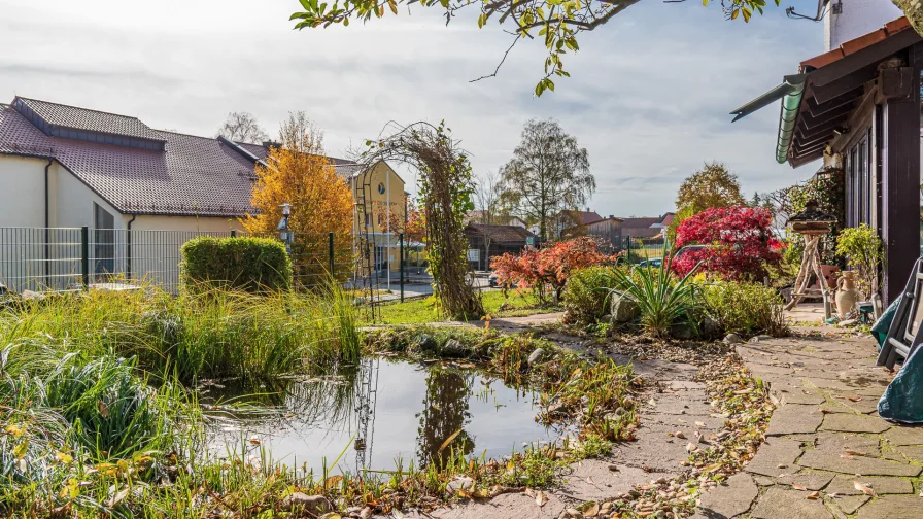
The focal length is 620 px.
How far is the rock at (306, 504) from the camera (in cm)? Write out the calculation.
Endpoints: (282, 501), (332, 508)
Physical size: about 21.4 cm
Size in pixels = sqrt((332 - 282)^2 + (508 - 501)^2) = 50 px
Depth = focal length * physical size / size in pixels = 620 * 21.4 / 50 = 265.4 cm
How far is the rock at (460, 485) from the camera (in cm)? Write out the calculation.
Endpoints: (446, 486), (474, 485)
Physical size: about 13.1 cm
Size in pixels = sqrt((474 - 446)^2 + (486 - 485)^2) = 28 px
Depth = focal length * physical size / size in pixels = 620 * 13.1 / 28 = 290.1 cm
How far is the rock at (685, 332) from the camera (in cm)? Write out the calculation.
Endpoints: (669, 331), (697, 331)
Physical size: about 29.1 cm
Size in pixels = 697 - 669 = 28 px
Depth = focal length * physical size / size in pixels = 620 * 29.1 / 28 = 644.4 cm
